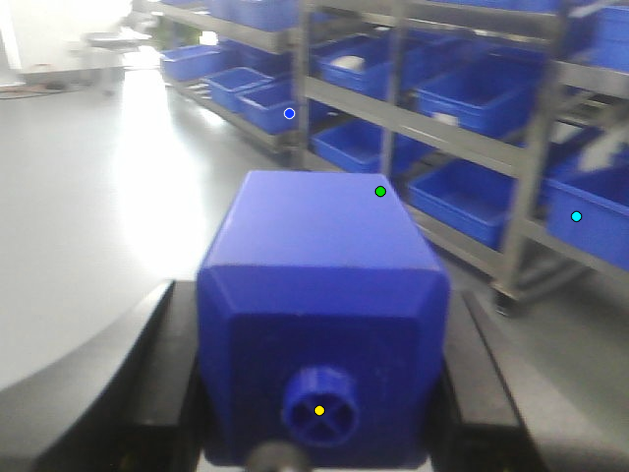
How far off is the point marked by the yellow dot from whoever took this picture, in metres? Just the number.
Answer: 0.08
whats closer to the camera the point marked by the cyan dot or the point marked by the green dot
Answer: point marked by the green dot
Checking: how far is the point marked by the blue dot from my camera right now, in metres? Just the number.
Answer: 2.66
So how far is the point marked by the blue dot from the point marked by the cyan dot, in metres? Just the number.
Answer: 1.63
